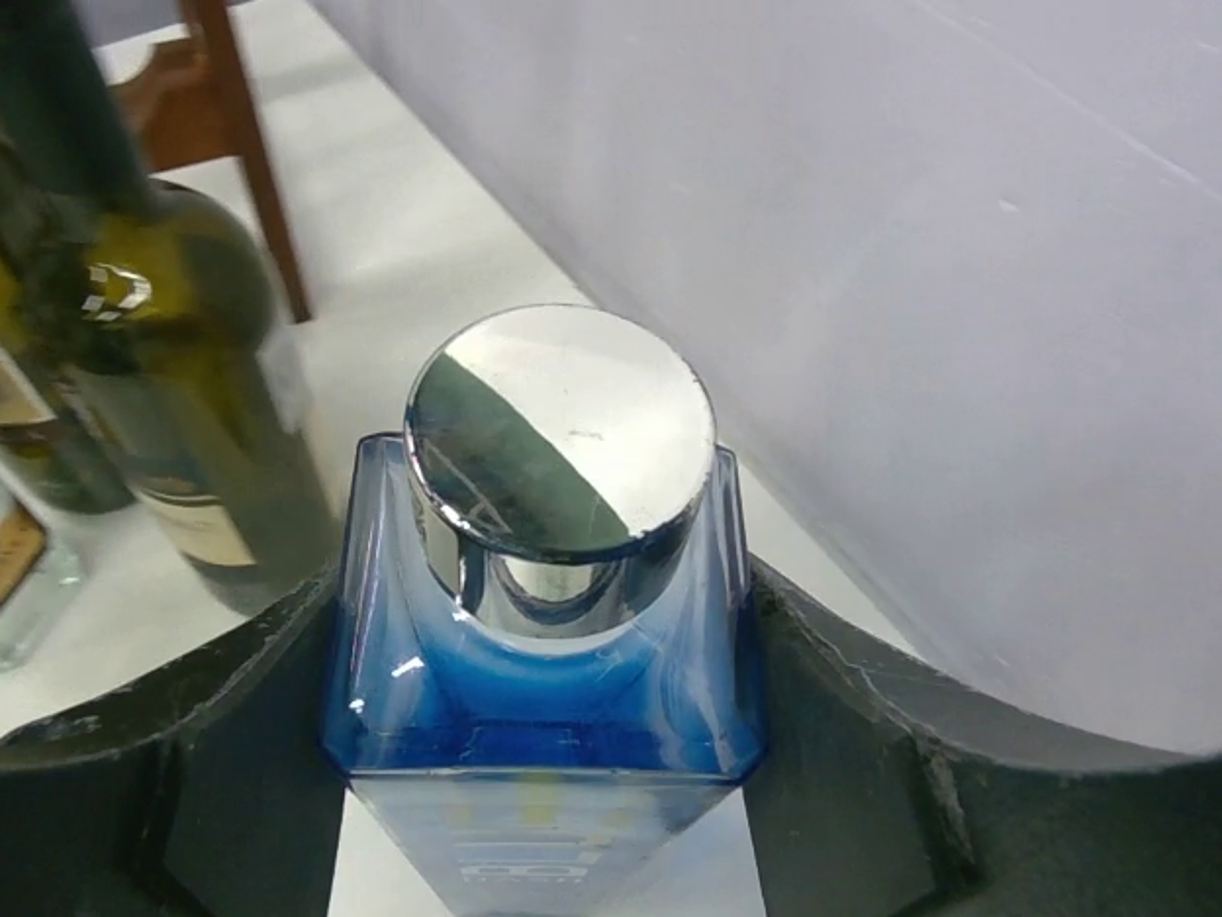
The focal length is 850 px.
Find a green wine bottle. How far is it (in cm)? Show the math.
Location: (153, 304)
Opposite edges: (44, 336), (233, 217)
Span in the image = √((233 - 44)² + (336 - 217)²) = 223 px
Actual span ≈ 6.3 cm
Distance = focal length × actual span / span in the image = 850 × 6.3 / 223 = 24.0 cm
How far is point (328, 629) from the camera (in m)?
0.113
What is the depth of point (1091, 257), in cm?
27.2
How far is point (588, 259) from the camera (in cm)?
52.1
